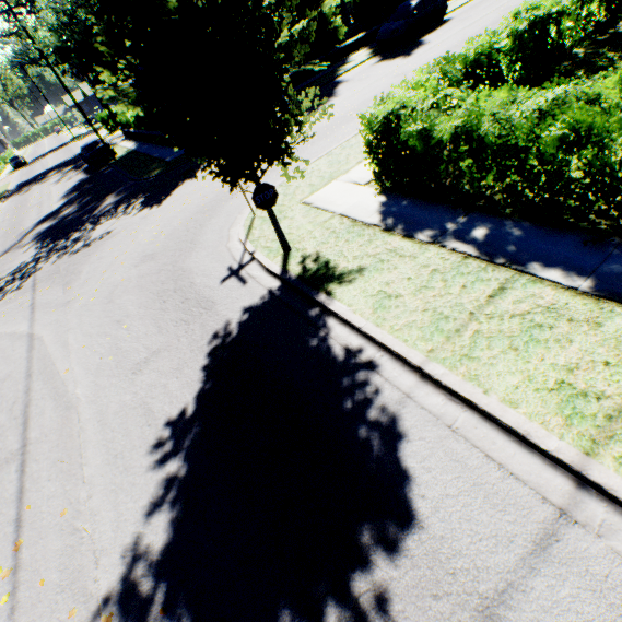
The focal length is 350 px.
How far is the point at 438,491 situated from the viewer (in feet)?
11.6

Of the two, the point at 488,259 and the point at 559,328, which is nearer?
the point at 559,328

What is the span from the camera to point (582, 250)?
194 inches

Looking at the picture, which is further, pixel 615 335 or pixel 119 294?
pixel 119 294

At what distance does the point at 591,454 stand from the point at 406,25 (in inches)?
956

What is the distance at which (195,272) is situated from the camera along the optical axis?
8.47 metres

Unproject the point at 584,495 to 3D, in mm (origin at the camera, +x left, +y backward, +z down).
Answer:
(-2382, -3170, 1605)

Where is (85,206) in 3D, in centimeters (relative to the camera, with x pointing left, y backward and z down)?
(1188, -1796, -557)

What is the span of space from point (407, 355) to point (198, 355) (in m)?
3.64

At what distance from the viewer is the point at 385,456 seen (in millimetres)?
3948

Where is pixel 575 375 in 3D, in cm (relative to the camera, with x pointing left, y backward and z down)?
(-278, -379, 67)

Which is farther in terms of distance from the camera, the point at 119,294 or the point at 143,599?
the point at 119,294

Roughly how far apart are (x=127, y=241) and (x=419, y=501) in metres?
11.9

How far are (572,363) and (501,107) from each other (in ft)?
12.4

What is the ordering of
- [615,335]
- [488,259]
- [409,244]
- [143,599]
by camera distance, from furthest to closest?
1. [409,244]
2. [488,259]
3. [615,335]
4. [143,599]

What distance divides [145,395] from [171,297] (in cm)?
273

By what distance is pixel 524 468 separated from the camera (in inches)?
136

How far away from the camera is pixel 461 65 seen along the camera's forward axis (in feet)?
25.0

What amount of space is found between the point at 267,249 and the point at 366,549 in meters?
6.01

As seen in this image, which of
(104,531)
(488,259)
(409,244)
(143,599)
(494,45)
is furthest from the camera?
(494,45)

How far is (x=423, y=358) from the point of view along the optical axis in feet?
14.9

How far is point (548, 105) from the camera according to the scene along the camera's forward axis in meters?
4.97

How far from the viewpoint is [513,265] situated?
16.9 feet
